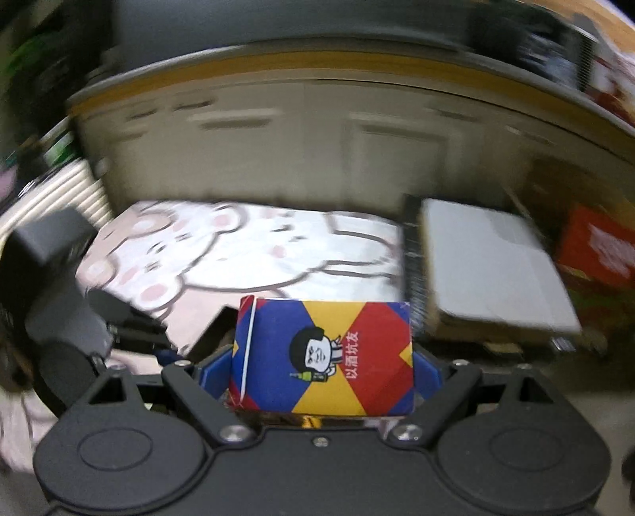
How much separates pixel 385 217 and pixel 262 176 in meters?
0.29

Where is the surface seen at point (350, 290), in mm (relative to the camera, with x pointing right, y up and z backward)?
(41, -26, -460)

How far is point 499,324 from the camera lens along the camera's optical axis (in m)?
0.26

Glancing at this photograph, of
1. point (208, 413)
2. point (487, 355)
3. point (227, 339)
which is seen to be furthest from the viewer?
point (227, 339)

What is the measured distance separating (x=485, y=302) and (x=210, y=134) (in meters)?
0.62

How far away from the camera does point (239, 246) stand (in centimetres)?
54.5

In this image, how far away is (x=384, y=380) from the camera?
11.9 centimetres

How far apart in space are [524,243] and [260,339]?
1.338 ft

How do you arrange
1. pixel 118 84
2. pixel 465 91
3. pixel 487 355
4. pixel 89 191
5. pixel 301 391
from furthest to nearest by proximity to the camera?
1. pixel 89 191
2. pixel 118 84
3. pixel 465 91
4. pixel 487 355
5. pixel 301 391

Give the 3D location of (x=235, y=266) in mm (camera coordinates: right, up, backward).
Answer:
(-156, 14, -501)

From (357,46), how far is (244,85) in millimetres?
239

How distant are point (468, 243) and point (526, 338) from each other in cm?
15.3

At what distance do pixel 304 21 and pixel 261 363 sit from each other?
1.711 ft

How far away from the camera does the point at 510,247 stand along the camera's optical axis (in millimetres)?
356

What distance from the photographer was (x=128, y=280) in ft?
1.54

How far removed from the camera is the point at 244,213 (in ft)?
2.06

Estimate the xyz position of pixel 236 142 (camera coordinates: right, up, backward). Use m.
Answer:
(-0.192, 0.288, -0.580)

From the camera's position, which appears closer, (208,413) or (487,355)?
(208,413)

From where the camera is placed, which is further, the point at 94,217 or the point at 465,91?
the point at 94,217

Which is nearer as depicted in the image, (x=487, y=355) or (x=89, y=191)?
(x=487, y=355)

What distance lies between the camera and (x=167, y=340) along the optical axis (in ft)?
0.76

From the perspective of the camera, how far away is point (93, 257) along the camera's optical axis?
533 mm

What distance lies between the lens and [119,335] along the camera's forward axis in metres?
0.18
